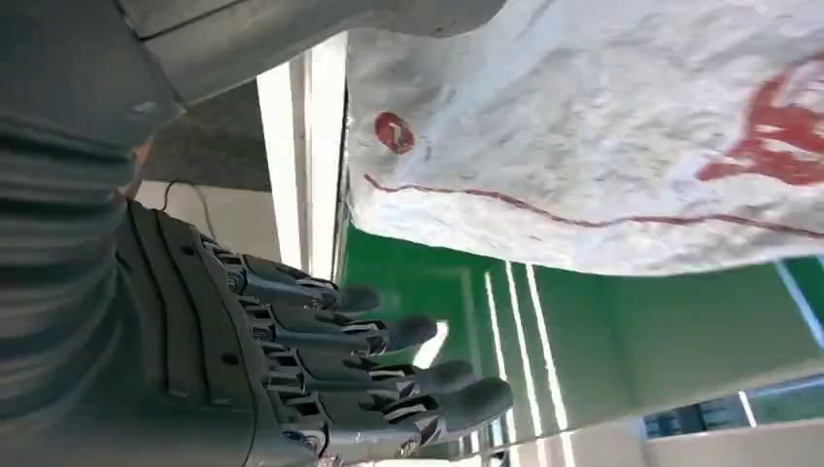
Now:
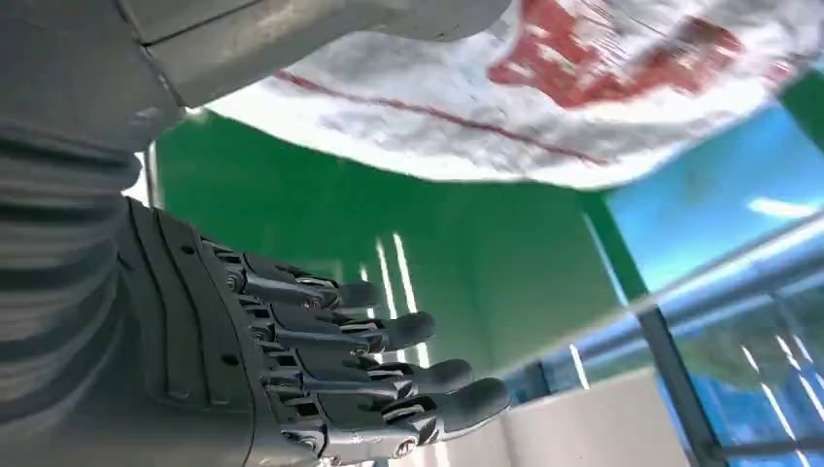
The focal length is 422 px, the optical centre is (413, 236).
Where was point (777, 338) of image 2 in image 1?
out of view
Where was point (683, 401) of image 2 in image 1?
out of view
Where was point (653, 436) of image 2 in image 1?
out of view
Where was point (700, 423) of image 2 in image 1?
out of view
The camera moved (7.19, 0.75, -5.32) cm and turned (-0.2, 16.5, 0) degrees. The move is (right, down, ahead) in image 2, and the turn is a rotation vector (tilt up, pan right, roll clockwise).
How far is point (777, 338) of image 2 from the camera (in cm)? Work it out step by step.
Match in image 1: out of view, so can't triangulate
Depth ≈ 233.3 cm
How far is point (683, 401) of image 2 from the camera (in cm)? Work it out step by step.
Match in image 1: out of view, so can't triangulate
Depth ≈ 268.8 cm
